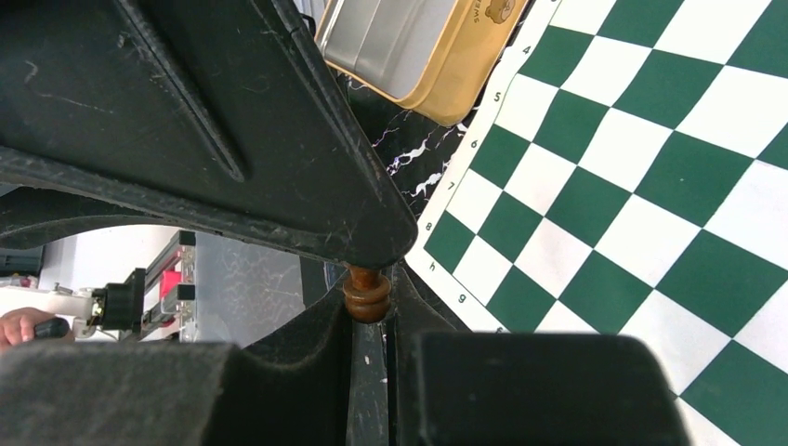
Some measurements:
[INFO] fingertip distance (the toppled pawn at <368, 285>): 5 centimetres
